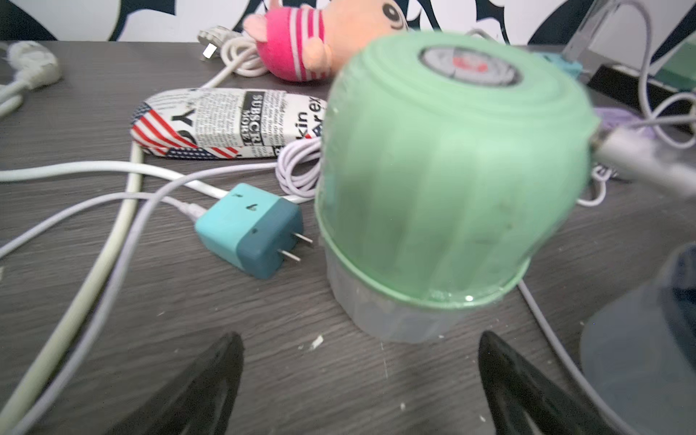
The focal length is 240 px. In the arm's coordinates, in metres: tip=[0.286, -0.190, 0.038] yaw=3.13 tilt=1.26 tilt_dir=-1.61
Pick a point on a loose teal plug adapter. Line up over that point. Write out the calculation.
Loose teal plug adapter: at (250, 229)
Going straight down, the gripper lands at: (349, 366)
Gap right in the picture ≈ -0.054 m
Gap up in the picture ≈ 0.049 m
Picture right, in the arm's axes = (cos(yaw), sin(yaw)) = (cos(3.13), sin(3.13)) = (-1.000, 0.012)
Picture up, in the arm's axes = (-sin(yaw), cos(yaw)) = (-0.012, -1.000)
Move = gap right × picture right + gap up × picture up = -0.054 × (-1.000, 0.012) + 0.049 × (-0.012, -1.000) = (0.053, -0.050) m
Goal = tip + move = (0.286, -0.190) + (0.053, -0.050) = (0.339, -0.240) m
Distance to move = √(0.053² + (-0.050)²) = 0.073 m
Lined up before moving (within 0.02 m)? 0.073 ≥ 0.02, so no
